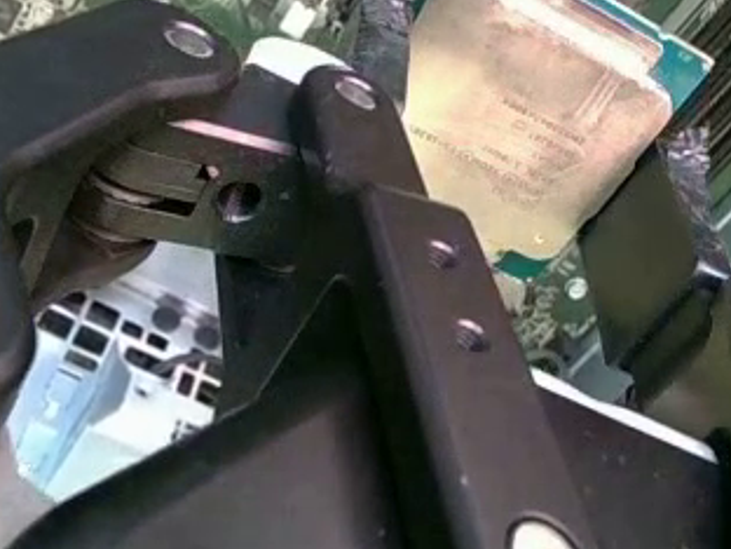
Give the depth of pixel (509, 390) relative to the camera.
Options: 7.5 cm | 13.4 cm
7.5 cm
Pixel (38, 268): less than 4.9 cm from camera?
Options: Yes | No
No
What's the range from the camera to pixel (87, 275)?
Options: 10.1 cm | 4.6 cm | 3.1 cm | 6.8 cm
10.1 cm
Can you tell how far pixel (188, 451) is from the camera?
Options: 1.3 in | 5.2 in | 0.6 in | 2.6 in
2.6 in
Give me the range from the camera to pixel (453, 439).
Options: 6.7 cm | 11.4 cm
6.7 cm
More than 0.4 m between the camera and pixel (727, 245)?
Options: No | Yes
No
